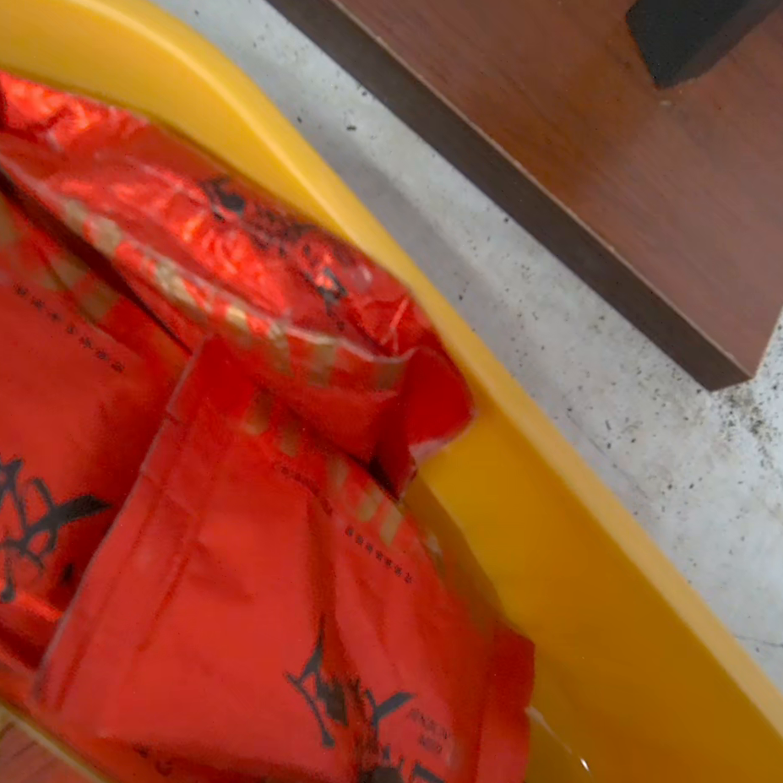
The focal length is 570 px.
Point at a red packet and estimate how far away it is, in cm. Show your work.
Location: (230, 265)
Edges: (144, 302), (231, 175)
Size in pixels = √((231 − 144)² + (302 − 175)²) = 154 px
Actual size ≈ 2.2 cm
Distance = focal length × actual size ÷ size in pixels = 570 × 2.2 ÷ 154 = 8.1 cm
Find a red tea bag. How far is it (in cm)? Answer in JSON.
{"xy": [269, 642], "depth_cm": 8.9}
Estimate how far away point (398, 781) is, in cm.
8.9
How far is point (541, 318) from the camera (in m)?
0.18
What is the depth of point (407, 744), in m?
0.10
